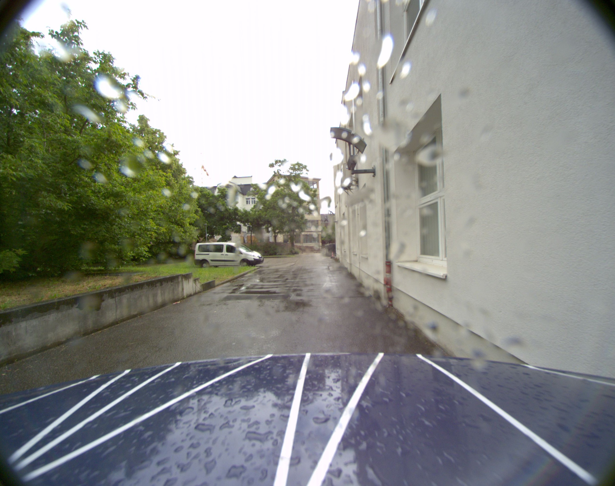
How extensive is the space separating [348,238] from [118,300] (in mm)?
8359

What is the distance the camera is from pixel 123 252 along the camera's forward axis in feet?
28.6

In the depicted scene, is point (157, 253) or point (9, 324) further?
point (157, 253)

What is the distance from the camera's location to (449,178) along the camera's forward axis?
8.09 ft

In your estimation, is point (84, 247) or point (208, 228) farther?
point (208, 228)

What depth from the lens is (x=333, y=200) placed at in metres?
20.7

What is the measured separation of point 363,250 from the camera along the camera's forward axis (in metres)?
7.63

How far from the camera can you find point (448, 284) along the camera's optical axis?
2.55 metres

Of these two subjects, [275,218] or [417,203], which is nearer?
[417,203]

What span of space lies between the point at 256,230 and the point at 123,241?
25543mm

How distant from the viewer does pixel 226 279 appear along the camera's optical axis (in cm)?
1057

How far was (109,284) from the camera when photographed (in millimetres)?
5865

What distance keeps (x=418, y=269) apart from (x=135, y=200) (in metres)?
7.68

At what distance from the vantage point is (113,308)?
441 cm

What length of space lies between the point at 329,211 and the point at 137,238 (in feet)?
42.1

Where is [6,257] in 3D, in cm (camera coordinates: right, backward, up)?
(-603, -432, -24)

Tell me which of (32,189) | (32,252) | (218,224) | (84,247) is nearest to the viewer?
(32,189)

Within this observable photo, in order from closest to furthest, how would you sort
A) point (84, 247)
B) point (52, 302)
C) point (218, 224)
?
point (52, 302) → point (84, 247) → point (218, 224)

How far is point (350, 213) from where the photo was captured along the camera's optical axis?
977cm

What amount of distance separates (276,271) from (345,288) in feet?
22.1

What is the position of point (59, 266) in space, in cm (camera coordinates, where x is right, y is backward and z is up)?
(-778, -675, -67)

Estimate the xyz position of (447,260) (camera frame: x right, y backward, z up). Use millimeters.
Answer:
(1638, -2546, -177)

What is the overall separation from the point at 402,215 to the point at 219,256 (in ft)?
45.1
